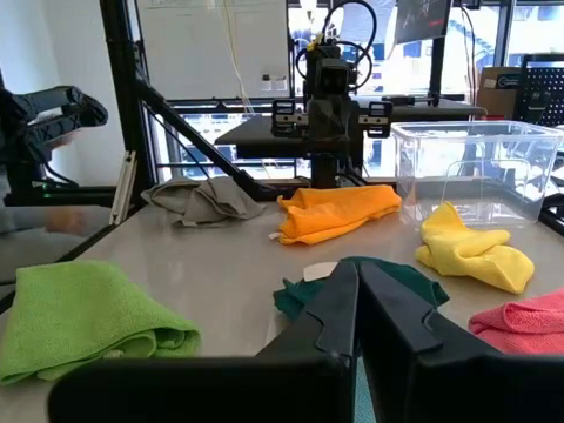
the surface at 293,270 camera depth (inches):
19.3
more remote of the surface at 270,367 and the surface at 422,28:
surface at 422,28
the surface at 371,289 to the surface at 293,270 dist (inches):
16.1
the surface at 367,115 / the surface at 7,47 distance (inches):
110.4
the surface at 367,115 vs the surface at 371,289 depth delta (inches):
19.2
